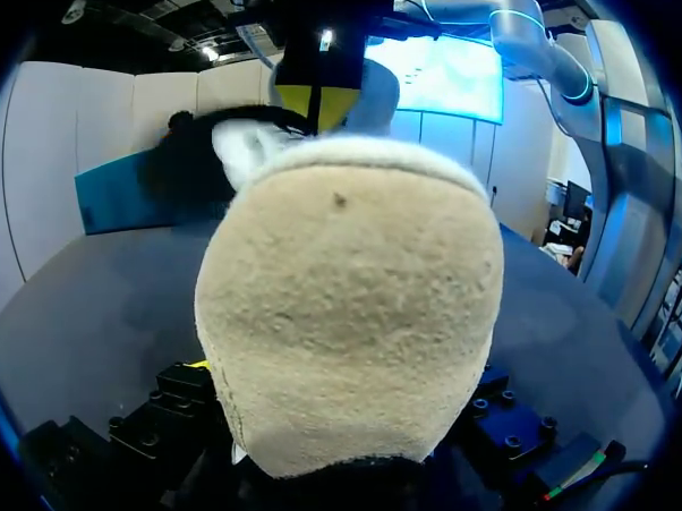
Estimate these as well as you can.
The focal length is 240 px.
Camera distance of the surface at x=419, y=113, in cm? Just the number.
180.4
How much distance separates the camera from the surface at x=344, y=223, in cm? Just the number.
4.0
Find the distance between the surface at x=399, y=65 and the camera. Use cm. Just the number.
132.6
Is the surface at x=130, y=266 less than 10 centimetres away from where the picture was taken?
Nope
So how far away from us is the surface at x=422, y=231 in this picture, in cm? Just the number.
4.0
